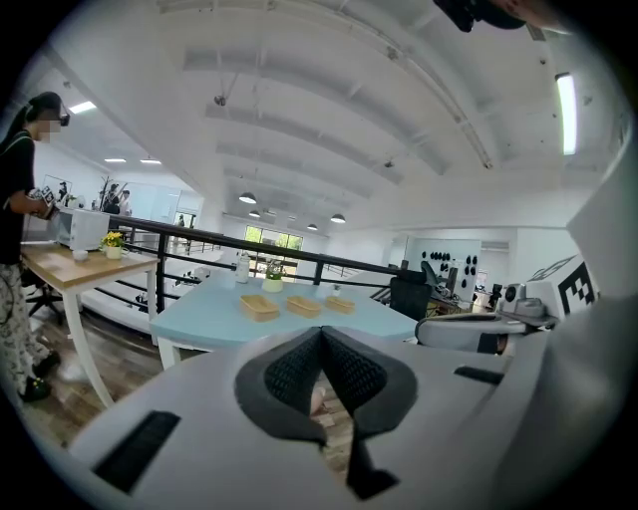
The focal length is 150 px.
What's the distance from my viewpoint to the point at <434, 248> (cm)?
That's 465.2 centimetres.
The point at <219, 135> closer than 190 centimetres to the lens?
No.
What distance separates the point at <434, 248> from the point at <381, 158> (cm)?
Approximately 362.8 centimetres.
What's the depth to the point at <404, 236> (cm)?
I'd estimate 530.7 centimetres.
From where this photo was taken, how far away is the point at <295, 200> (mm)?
Roughly 6005 millimetres.
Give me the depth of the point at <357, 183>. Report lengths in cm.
Estimated at 466.8 centimetres.
